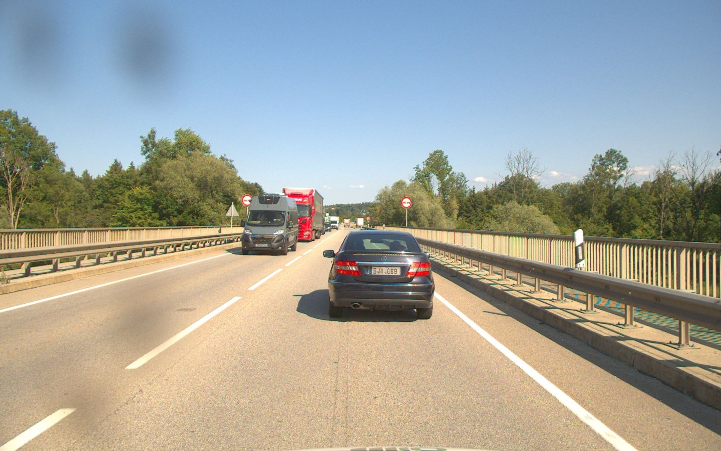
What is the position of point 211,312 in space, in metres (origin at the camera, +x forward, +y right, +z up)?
(10.27, -2.63, -1.45)

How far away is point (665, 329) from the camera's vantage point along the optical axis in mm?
7813

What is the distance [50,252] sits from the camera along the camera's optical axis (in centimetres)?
1456

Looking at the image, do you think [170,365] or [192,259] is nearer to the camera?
[170,365]

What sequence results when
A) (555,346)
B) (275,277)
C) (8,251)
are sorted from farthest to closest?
(275,277)
(8,251)
(555,346)

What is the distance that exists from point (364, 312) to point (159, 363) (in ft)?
10.4

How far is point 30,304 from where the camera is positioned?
35.4 feet

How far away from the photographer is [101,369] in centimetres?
627

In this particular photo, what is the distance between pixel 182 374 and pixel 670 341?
545cm

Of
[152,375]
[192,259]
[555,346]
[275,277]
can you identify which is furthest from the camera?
[192,259]

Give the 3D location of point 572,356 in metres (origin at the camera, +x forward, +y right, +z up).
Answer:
(7.11, 2.41, -1.50)

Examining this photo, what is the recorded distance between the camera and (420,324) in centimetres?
922

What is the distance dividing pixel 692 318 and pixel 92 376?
19.5ft

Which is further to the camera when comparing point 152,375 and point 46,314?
point 46,314

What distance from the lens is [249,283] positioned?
49.4ft

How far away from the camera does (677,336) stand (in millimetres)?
7238

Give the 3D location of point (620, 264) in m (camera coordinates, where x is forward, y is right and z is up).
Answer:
(10.94, 4.59, -0.73)

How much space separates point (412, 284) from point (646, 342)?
123 inches

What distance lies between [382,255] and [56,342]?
434cm

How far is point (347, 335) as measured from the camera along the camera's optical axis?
27.4ft

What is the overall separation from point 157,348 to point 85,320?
2624 mm

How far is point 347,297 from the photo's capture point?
856 centimetres
